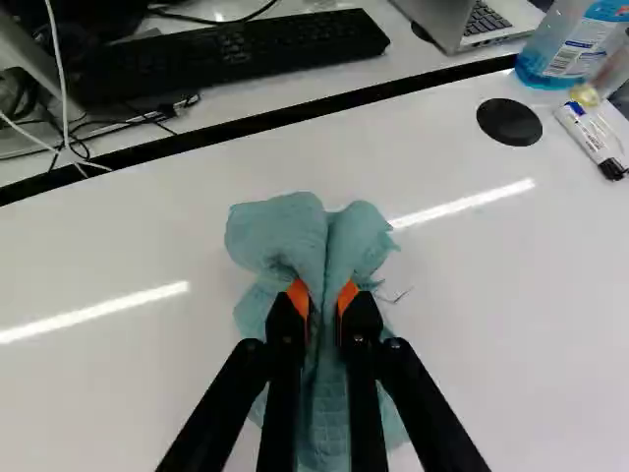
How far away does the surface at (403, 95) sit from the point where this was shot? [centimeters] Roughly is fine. About 35 cm.
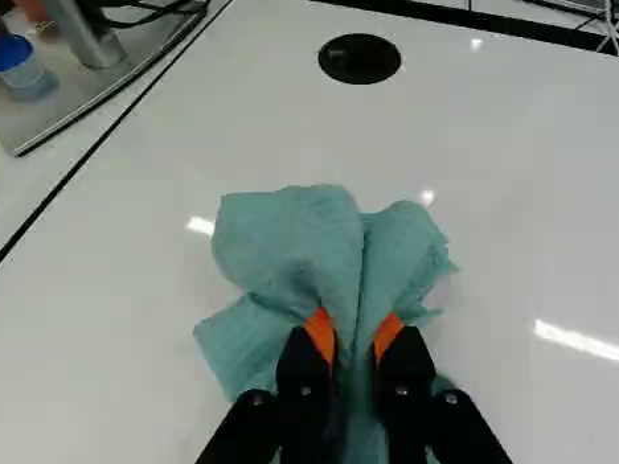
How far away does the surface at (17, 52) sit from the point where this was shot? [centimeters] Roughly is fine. About 40 cm.
